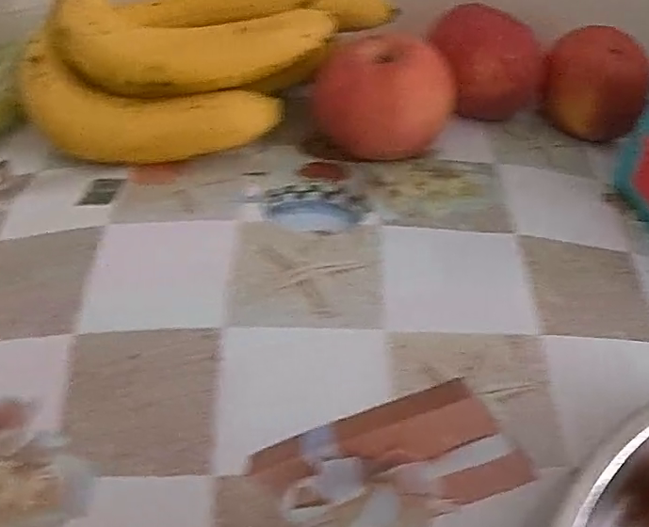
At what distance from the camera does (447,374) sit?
22.0 centimetres

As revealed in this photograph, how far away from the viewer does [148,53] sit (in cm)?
28.0

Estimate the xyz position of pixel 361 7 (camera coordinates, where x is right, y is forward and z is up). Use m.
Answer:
(0.012, 0.318, 0.152)

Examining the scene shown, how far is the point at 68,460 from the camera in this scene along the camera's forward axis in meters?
0.197

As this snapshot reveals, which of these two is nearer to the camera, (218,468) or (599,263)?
(218,468)

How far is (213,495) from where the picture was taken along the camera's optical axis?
7.39 inches

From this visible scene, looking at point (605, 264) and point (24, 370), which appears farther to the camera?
point (605, 264)

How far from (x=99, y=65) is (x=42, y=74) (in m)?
0.045

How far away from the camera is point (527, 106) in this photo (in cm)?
37.1

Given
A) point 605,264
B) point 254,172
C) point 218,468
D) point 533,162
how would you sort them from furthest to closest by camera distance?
point 533,162
point 254,172
point 605,264
point 218,468

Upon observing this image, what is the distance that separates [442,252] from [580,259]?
72 mm

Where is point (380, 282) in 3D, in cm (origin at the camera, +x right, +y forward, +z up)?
(2.4, 25.1, -0.8)

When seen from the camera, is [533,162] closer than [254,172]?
No

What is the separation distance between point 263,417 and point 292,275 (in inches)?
2.69

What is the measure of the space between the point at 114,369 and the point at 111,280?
4.7 centimetres

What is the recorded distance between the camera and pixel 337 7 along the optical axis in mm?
314

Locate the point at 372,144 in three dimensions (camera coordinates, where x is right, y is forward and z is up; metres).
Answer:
(0.022, 0.293, 0.061)

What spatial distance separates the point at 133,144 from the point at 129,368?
129 millimetres

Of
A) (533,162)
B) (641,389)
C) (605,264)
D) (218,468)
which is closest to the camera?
(218,468)

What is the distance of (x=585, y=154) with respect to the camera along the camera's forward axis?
1.108ft

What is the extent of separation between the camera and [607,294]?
25.5cm

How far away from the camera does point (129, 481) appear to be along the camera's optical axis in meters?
0.191

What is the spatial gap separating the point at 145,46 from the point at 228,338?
0.165 m
